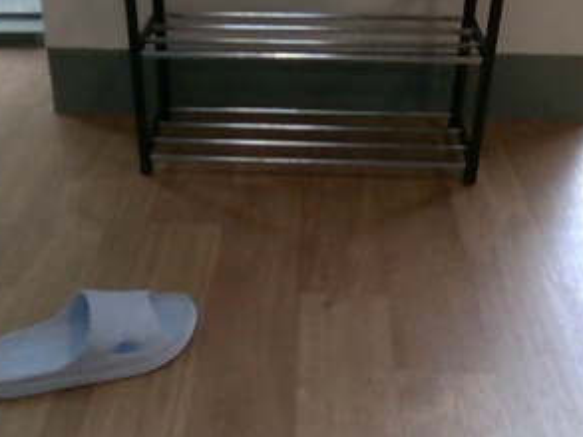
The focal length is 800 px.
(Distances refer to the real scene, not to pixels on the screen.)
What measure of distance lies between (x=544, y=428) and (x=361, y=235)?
14.89 inches

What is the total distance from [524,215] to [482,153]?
0.644 feet

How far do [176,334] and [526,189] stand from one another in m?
0.60

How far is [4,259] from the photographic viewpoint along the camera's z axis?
39.21 inches

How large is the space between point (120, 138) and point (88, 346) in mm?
594

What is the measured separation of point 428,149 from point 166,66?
469 millimetres

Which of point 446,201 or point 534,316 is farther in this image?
point 446,201

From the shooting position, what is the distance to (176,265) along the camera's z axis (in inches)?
39.09

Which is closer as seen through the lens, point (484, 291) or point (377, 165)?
point (484, 291)

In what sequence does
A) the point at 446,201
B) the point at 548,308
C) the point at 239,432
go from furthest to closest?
the point at 446,201
the point at 548,308
the point at 239,432

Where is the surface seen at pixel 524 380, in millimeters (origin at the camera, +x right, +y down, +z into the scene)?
(241, 169, 826)

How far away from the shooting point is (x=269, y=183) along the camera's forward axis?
1191mm

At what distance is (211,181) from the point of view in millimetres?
1193

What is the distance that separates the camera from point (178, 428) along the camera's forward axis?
2.490 feet

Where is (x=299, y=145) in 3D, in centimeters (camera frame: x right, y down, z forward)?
(1.2, -11.6, 128.2)

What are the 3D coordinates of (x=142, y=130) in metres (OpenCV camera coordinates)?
(-0.230, -0.136, 1.216)

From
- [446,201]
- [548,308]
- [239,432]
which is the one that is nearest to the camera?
[239,432]

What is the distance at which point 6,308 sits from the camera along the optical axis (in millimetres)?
907

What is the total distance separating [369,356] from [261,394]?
0.419ft

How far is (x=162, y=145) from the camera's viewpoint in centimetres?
127.7

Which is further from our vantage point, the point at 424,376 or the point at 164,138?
the point at 164,138

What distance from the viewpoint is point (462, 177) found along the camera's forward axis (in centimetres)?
121.4

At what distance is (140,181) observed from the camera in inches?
46.73
